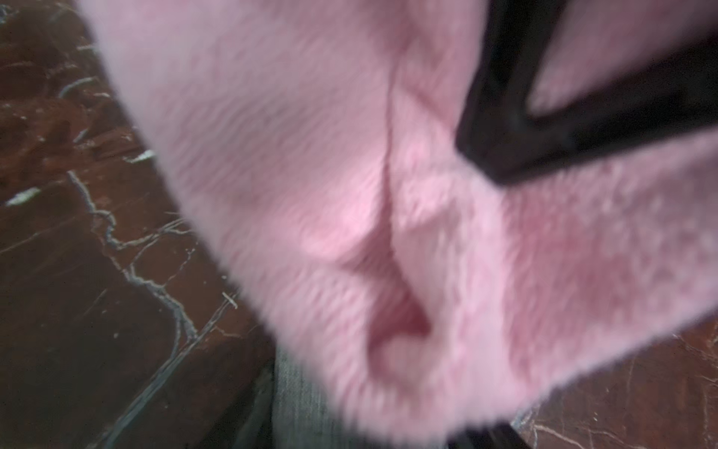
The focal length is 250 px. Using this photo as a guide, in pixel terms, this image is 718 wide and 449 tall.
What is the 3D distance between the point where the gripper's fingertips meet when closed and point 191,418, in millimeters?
70

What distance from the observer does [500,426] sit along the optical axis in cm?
6.3

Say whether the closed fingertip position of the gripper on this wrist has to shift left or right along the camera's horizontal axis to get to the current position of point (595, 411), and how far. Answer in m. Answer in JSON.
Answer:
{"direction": "right", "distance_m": 0.119}

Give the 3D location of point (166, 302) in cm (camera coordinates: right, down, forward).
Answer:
(-8.3, 3.2, 10.8)

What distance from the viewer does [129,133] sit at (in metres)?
0.125

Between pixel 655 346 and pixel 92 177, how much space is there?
12.01 inches

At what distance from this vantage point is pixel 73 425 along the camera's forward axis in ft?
0.304

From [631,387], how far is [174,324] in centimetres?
22.8

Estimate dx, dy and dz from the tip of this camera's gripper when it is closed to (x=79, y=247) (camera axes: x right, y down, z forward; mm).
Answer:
(-121, -40, 13)

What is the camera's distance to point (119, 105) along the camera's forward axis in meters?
0.128

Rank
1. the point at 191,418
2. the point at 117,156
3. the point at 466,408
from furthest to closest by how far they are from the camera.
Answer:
the point at 117,156, the point at 191,418, the point at 466,408

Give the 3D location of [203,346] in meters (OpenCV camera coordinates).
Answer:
(-0.065, 0.049, 0.106)

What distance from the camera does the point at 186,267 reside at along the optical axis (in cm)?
11.3

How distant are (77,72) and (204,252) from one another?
4.49 inches

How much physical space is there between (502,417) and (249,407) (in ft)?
0.227

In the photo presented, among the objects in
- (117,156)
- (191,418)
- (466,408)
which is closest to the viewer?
(466,408)

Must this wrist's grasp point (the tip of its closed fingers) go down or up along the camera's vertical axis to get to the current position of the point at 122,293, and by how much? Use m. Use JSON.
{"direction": "up", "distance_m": 0.022}

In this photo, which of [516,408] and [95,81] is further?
[95,81]

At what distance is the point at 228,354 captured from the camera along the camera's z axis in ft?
0.350

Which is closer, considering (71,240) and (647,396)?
(71,240)

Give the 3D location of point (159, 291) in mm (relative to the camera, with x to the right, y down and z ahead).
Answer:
(-86, 28, 109)

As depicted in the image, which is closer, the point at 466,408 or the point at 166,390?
the point at 466,408

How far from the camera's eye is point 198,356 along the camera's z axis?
0.344 feet

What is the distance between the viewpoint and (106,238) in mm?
111

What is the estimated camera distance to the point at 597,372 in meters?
0.132

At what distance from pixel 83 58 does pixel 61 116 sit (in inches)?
1.34

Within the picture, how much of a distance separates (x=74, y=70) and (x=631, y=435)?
333 millimetres
